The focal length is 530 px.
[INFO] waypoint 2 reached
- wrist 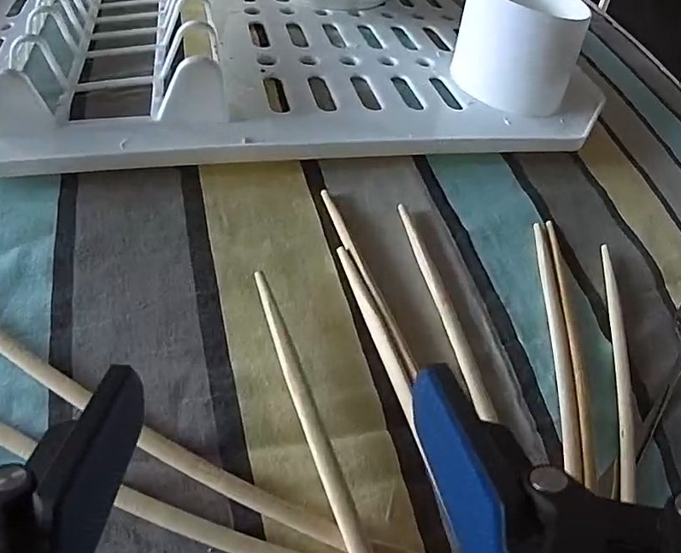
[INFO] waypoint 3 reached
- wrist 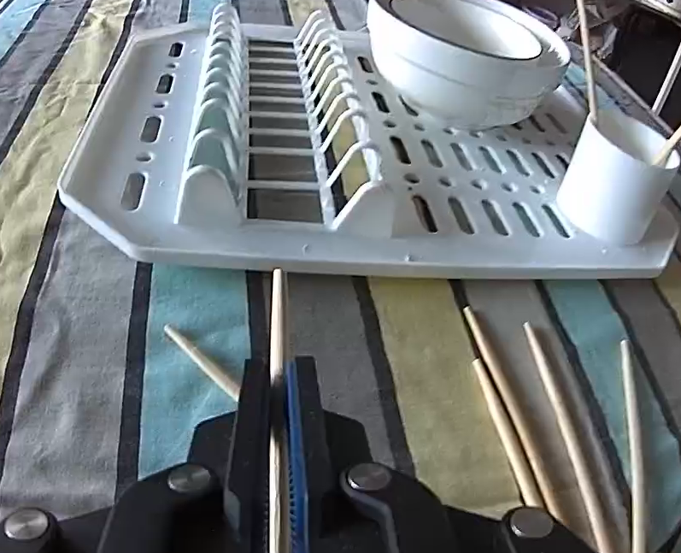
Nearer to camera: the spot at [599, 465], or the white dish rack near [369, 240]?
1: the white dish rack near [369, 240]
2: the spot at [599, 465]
2
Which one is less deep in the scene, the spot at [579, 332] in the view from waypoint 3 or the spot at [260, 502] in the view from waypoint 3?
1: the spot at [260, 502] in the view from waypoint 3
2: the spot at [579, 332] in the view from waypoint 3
1
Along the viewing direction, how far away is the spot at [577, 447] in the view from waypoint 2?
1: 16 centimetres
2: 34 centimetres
1
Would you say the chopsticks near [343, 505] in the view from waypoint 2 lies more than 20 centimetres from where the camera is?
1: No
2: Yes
1
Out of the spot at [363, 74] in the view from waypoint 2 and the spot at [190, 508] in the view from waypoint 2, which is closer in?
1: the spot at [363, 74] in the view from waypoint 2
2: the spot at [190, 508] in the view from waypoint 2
2
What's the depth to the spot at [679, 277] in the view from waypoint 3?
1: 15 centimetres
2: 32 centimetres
2
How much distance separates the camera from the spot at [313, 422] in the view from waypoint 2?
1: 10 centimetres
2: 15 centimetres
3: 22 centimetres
2
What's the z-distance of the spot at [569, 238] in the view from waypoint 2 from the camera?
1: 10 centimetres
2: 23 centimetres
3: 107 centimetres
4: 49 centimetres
2
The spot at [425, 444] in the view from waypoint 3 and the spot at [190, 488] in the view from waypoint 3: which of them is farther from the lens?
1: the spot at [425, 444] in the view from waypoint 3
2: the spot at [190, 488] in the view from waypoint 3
1
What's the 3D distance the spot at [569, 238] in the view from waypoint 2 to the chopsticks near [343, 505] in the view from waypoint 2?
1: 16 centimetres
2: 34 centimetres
1
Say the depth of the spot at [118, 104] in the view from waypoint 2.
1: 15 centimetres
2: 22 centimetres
2
